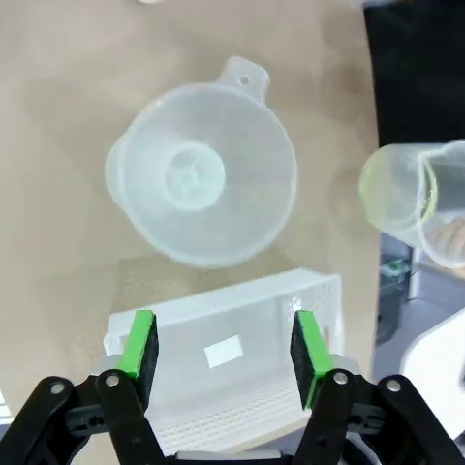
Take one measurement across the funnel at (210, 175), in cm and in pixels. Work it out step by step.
Real span: about 10.0 cm
Opposite edges: (166, 93), (254, 254)
Span in the image = sqrt((254 - 166)^2 + (254 - 93)^2) = 183 px
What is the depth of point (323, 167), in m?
0.461
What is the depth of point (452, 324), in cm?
68.1
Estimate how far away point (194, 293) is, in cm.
43.2
